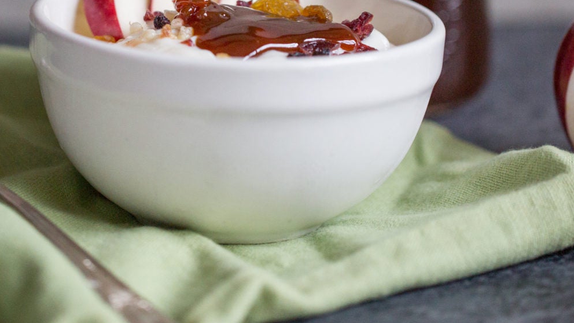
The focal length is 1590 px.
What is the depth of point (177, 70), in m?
0.47
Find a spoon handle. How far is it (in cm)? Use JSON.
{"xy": [90, 270], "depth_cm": 46.3}
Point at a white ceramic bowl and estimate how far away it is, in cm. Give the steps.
Pixel: (237, 118)
Edge pixels: (52, 125), (422, 114)
Span in pixels = √((422 - 52)² + (125 - 114)²) = 370 px
True span ≈ 11.3 cm
Distance = focal length × true span / span in pixels = 1590 × 11.3 / 370 = 48.6 cm
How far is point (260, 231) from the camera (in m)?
0.50
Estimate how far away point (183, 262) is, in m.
0.48
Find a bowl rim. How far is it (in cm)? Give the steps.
Pixel: (236, 62)
Edge pixels: (33, 27), (442, 41)
Span in pixels = √((442 - 33)² + (41 - 27)²) = 409 px
True span ≈ 12.5 cm
Distance = focal length × true span / span in pixels = 1590 × 12.5 / 409 = 48.6 cm
